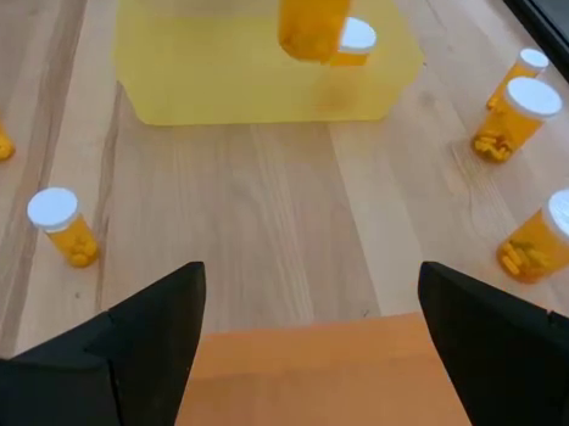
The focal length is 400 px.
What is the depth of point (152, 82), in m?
0.299
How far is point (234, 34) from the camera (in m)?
0.423
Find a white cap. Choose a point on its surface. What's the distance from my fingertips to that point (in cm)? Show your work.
Where the fingertips would meet: pixel (312, 276), depth ≈ 10.9 cm
White cap: pixel (54, 205), depth ≈ 22.3 cm
Ahead = object depth - fingertip depth = 22.3 - 10.9 = 11.4 cm
Right of the fingertips ≈ -13.5 cm
Down from the fingertips ≈ -2.1 cm
Distance = √(ahead² + right² + down²) = √(11.4² + (-13.5)² + (-2.1)²) = 17.8 cm
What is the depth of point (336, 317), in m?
0.268
